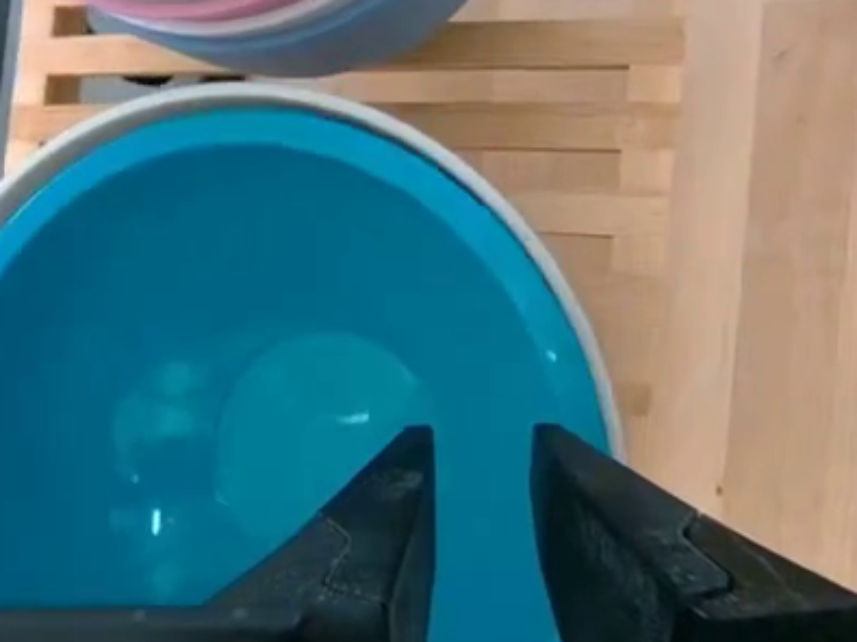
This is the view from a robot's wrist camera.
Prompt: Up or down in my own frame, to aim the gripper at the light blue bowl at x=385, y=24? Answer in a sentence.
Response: It's up in the gripper's frame.

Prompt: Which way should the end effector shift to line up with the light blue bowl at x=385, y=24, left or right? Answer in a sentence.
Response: I'm going with left.

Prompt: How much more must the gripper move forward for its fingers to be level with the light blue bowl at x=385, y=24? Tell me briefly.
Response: 3 inches more.

